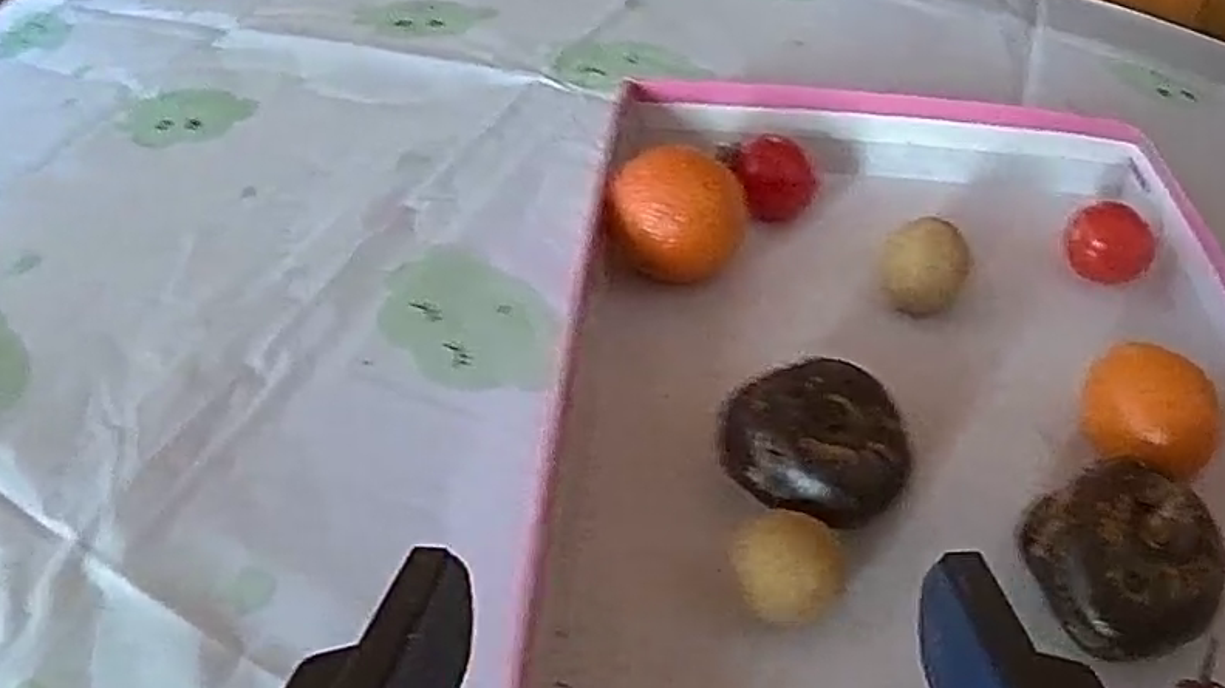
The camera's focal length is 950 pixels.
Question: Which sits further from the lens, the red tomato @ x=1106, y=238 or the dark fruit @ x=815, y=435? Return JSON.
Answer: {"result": "red tomato"}

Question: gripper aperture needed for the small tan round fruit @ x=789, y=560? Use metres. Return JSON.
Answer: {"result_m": 0.02}

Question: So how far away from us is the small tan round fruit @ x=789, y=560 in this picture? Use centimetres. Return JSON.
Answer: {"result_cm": 18}

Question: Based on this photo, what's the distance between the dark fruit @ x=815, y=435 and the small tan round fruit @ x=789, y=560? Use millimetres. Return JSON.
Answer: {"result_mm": 29}

